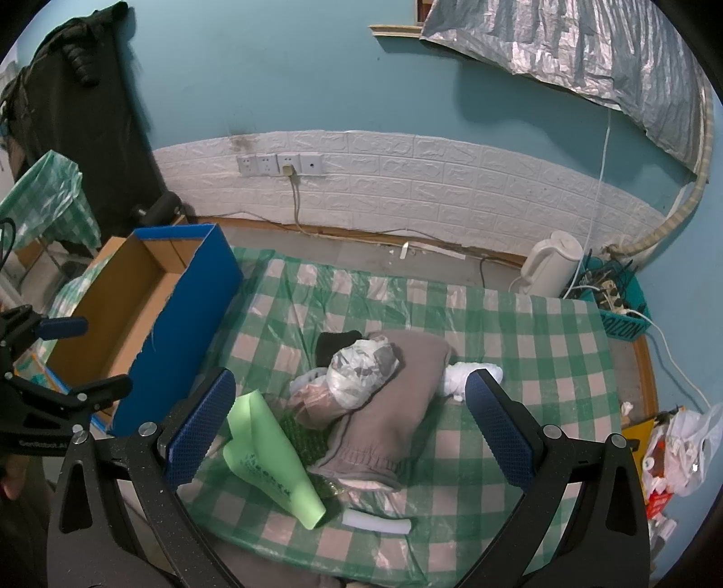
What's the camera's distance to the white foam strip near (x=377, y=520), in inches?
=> about 8.2in
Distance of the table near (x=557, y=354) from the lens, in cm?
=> about 32.0cm
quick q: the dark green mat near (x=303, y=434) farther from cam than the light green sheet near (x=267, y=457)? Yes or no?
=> yes
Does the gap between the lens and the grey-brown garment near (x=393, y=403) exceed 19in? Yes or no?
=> no
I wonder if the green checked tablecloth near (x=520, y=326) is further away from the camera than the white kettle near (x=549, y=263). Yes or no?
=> no
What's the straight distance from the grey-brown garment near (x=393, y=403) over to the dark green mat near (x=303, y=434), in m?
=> about 0.108m
